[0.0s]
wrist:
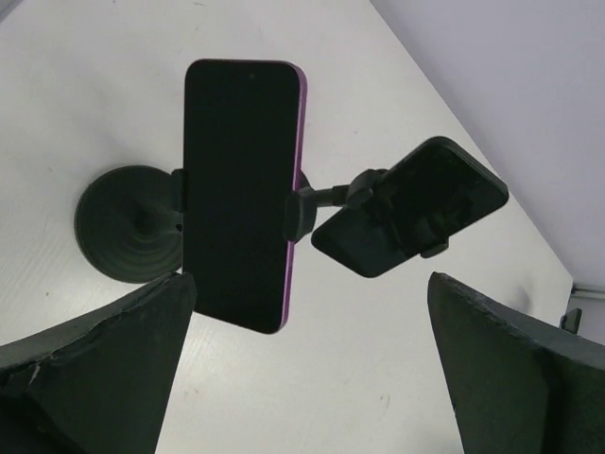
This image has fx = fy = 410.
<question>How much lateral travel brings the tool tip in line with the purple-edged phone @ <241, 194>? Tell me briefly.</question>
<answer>3.8 cm to the left.</answer>
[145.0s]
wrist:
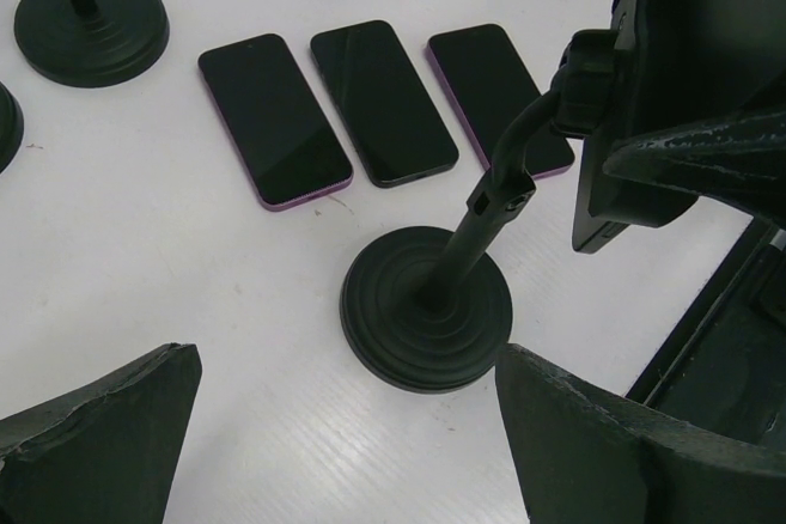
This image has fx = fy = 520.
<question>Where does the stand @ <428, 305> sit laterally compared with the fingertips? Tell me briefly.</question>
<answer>Around 5.1 cm to the right.</answer>
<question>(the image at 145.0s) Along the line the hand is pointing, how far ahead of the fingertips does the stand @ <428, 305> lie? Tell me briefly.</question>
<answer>12.5 cm more.</answer>
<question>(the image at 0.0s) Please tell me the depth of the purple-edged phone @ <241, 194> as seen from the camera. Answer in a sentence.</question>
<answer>Its depth is about 22.7 cm.</answer>
